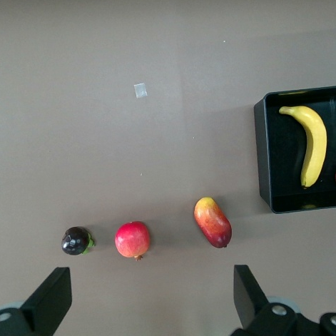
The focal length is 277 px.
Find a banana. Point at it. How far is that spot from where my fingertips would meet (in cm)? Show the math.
Where the fingertips would meet: pixel (153, 272), depth ≈ 16.4 cm
Banana: pixel (312, 142), depth ≈ 60.9 cm
Ahead = object depth - fingertip depth = 60.9 - 16.4 = 44.5 cm
Right of the fingertips ≈ 32.2 cm
Down from the fingertips ≈ -11.9 cm
Distance = √(ahead² + right² + down²) = √(44.5² + 32.2² + (-11.9)²) = 56.2 cm
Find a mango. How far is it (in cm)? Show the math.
Position in the image: (212, 222)
Edge pixels: (198, 200), (227, 244)
Apparent size = √((227 - 198)² + (244 - 200)²) = 53 px
Actual size ≈ 11.8 cm
Distance = focal length · actual size / apparent size = 277 · 11.8 / 53 = 61.7 cm
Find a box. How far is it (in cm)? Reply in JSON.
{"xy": [264, 158], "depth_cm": 57.7}
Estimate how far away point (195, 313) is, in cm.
68.6
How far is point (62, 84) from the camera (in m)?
0.62
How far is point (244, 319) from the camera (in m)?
0.13
